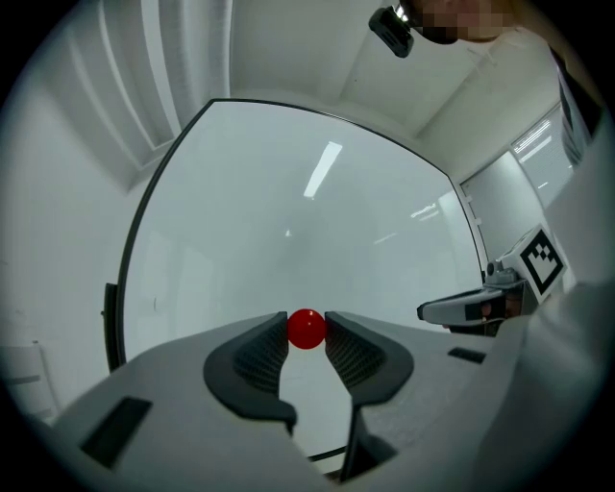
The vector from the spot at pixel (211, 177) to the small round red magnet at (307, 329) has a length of 293 millimeters.
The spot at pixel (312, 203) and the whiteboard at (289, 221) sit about 61 millimeters from each other.
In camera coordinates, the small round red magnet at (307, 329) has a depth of 97 millimeters.
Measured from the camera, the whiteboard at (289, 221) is 244 millimeters away.
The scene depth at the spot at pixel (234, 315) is 179 millimeters.
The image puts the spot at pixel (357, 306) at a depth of 228 millimeters.
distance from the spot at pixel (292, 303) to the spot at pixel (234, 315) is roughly 84 millimeters
